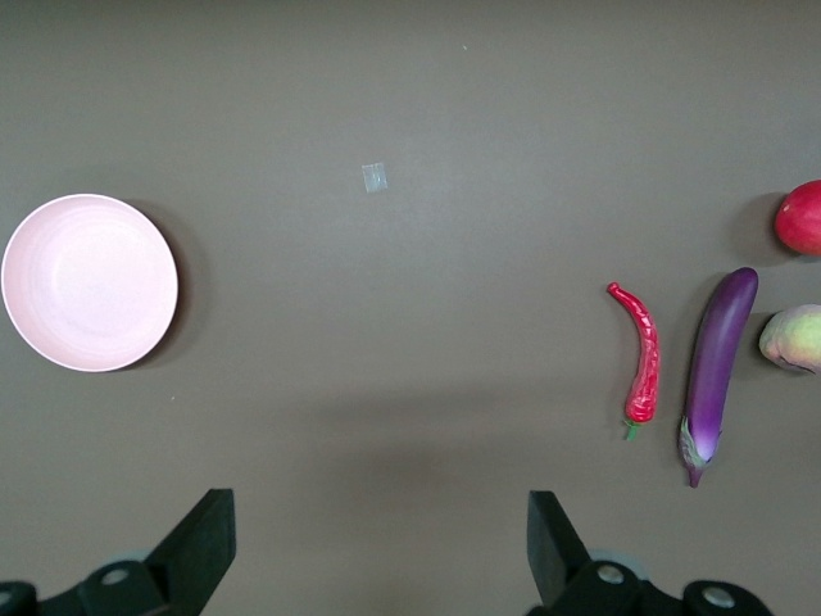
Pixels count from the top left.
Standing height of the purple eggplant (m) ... 0.038
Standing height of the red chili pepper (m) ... 0.025
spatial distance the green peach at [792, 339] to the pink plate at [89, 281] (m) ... 0.767
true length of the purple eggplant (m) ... 0.225
